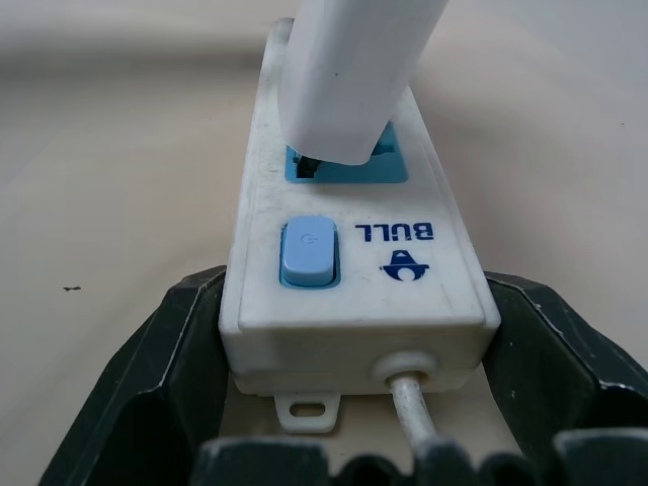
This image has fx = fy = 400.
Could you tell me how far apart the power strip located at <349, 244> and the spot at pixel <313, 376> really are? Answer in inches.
1.1 inches.

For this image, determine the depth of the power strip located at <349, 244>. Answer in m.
0.086 metres.

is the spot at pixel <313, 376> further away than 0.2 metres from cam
No.

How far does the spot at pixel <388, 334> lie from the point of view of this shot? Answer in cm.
7.5 centimetres.

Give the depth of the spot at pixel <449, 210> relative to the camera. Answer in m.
0.095 metres.

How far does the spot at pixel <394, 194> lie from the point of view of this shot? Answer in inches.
3.8 inches.

